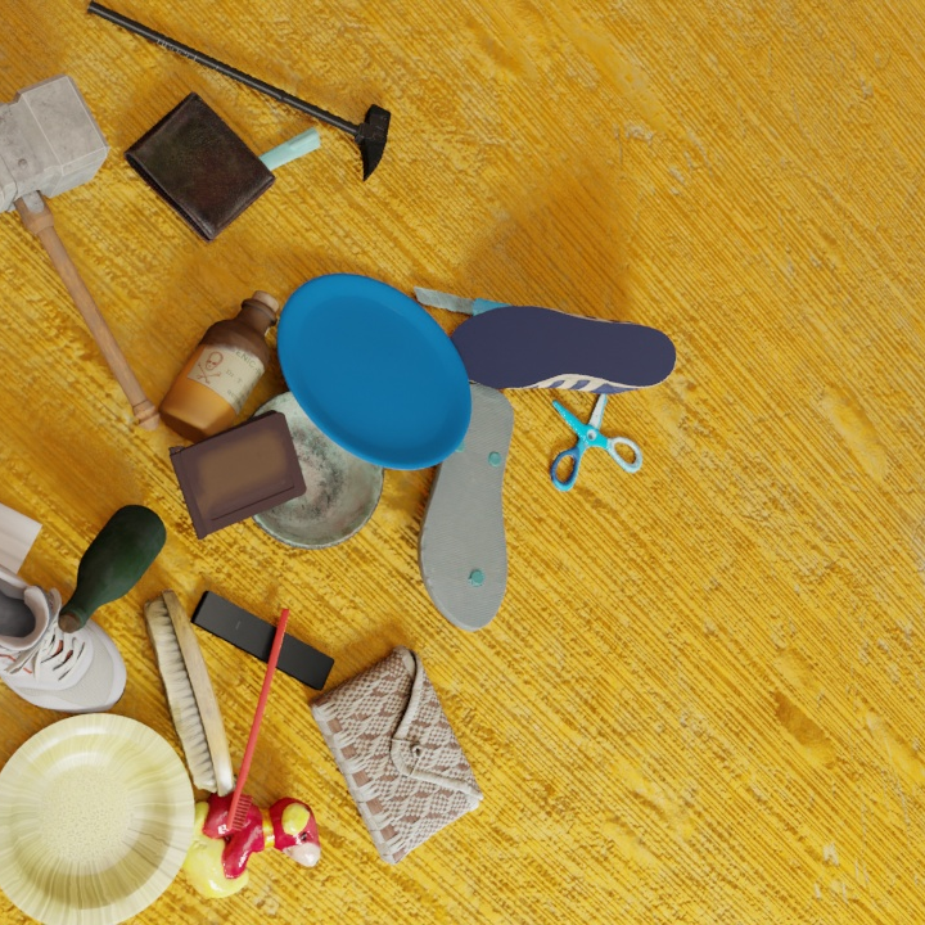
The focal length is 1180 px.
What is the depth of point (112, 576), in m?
0.991
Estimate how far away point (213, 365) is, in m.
1.093
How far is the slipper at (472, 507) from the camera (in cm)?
122.6
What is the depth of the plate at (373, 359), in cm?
117.9
